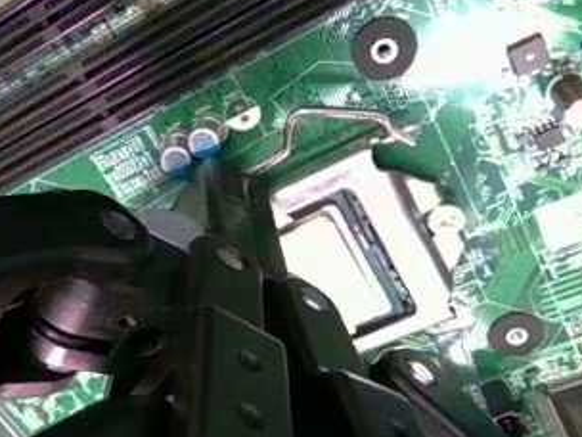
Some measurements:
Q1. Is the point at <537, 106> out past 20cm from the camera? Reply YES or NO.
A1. NO

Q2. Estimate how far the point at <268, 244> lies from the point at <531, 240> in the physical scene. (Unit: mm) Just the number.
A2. 63

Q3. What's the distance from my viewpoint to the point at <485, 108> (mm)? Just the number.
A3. 156

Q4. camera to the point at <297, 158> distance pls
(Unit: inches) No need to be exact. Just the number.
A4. 6

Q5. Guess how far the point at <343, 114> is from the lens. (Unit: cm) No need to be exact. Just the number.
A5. 16

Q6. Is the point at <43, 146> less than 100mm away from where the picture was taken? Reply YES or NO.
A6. NO

